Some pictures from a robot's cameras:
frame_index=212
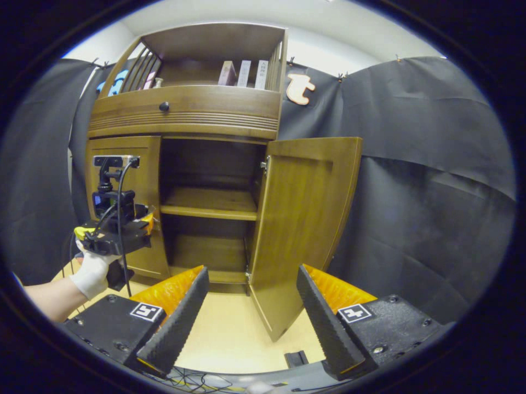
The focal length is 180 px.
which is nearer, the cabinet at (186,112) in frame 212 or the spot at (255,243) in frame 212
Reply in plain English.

The cabinet at (186,112) in frame 212, by the look of it.

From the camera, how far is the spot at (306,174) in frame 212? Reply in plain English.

Maybe 19.8 cm.

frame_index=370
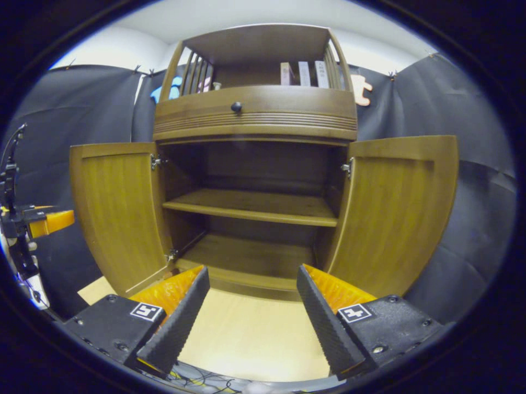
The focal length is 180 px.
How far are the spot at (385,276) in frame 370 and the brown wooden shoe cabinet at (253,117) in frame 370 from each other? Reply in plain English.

Roughly 36.1 cm in a straight line.

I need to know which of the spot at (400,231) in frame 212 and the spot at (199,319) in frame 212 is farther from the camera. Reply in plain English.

I'd go with the spot at (400,231) in frame 212.

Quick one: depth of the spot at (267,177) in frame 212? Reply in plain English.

I'd estimate 31.9 cm.

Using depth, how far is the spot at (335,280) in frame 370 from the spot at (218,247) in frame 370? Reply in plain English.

Somewhere around 55.6 cm.

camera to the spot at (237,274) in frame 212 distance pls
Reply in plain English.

Estimated at 45.4 cm.

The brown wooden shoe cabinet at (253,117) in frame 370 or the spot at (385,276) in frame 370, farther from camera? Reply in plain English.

The brown wooden shoe cabinet at (253,117) in frame 370 is further.

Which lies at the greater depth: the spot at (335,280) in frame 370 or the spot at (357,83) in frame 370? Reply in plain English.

The more distant is the spot at (357,83) in frame 370.

